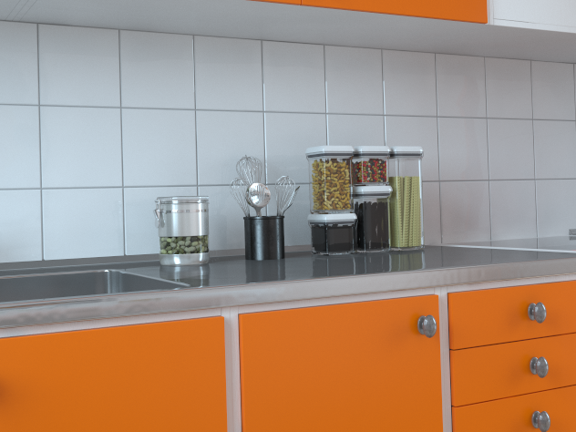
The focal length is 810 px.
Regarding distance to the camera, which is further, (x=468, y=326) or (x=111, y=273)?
(x=111, y=273)

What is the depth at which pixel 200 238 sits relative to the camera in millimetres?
1755

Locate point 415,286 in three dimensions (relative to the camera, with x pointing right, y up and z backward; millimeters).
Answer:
(228, -126, -1456)

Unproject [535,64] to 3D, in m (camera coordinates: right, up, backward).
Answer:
(0.77, 0.47, -2.51)

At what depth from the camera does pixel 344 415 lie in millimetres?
1385

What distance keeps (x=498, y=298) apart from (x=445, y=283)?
134mm

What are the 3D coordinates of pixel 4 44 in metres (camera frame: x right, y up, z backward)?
(-0.62, 0.38, -1.76)

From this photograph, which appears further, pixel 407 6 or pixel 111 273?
pixel 407 6

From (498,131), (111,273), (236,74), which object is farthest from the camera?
(498,131)

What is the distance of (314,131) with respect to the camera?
2.13m

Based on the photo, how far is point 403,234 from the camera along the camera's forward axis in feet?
6.60

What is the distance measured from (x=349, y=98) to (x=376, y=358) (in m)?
0.95

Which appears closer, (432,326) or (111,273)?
(432,326)

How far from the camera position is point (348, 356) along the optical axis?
54.7 inches

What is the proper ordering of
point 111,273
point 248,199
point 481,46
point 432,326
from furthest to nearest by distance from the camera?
1. point 481,46
2. point 248,199
3. point 111,273
4. point 432,326

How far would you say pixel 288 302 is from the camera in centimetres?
135

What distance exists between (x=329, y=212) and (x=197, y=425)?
768mm

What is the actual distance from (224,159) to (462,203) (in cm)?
77

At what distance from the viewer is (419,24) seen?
1934 millimetres

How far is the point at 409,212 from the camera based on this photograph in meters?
2.02

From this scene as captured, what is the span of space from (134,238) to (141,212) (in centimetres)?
6

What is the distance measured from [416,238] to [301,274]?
671mm

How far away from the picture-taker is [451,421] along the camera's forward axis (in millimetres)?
1511
